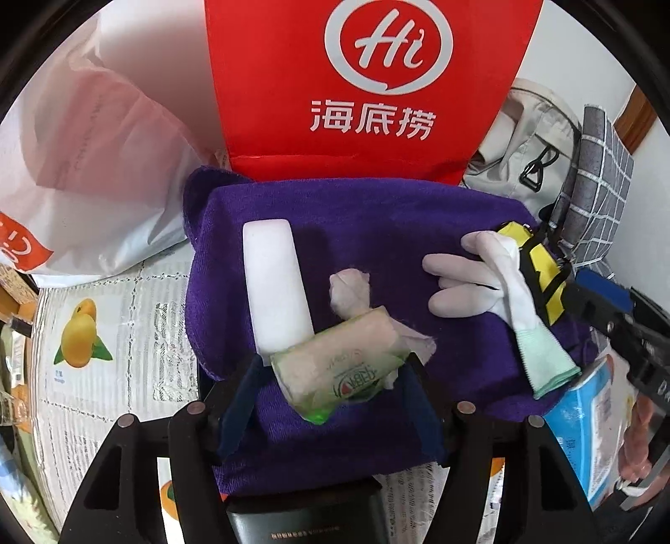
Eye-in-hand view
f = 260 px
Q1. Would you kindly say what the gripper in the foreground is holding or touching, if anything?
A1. A plastic-wrapped roll or packet.

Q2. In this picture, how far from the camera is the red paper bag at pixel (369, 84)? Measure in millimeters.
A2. 130mm

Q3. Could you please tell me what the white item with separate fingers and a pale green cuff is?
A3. A glove.

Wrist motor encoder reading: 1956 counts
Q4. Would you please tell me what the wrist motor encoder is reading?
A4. The wrist motor encoder is reading 1956 counts.

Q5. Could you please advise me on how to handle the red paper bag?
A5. Please grasp it gently by its upper edge so that the paper doesn't crease or tear.

